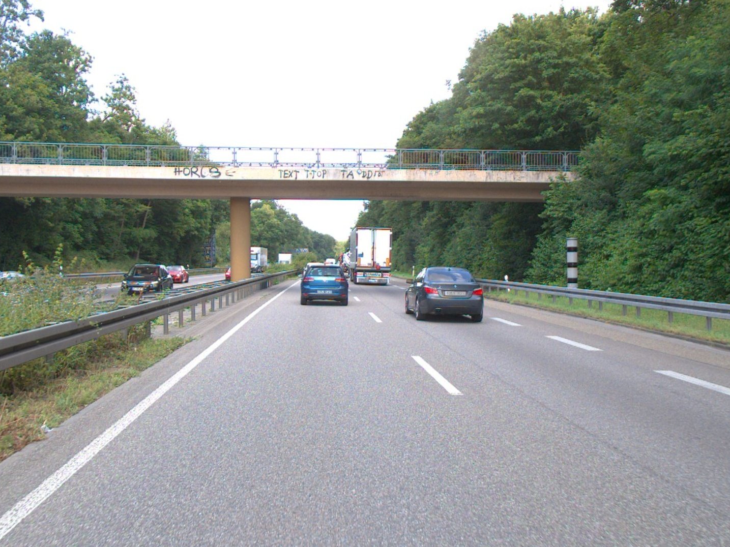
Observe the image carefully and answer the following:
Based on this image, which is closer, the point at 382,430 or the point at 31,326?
the point at 382,430

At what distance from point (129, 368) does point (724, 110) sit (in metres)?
20.5

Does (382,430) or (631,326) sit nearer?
(382,430)

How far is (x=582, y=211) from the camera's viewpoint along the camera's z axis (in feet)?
122

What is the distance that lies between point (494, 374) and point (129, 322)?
5598mm

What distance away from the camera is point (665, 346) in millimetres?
16694

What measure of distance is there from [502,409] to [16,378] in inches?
207

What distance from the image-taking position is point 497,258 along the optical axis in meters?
52.5

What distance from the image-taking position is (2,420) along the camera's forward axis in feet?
23.7

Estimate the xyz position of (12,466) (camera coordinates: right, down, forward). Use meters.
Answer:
(-2.56, 1.34, 5.88)

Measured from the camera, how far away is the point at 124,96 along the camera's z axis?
69.8 m

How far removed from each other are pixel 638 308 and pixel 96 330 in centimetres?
1791

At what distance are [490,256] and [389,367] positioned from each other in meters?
43.4

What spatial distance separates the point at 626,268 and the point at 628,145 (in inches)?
244

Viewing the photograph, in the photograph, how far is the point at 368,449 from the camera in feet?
22.5

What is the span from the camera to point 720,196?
23.7m

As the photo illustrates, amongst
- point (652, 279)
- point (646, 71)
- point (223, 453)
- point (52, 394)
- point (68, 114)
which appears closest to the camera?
point (223, 453)

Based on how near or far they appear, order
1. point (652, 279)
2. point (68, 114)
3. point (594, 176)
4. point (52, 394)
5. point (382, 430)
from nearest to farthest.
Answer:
1. point (382, 430)
2. point (52, 394)
3. point (652, 279)
4. point (594, 176)
5. point (68, 114)

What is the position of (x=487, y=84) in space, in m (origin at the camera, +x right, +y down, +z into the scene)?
(7.75, -11.43, 52.31)

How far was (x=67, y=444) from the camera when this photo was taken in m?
6.60

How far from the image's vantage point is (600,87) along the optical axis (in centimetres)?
4928

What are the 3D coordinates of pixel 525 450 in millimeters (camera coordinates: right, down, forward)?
(1340, 1410, 6953)

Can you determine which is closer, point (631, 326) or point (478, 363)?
point (478, 363)
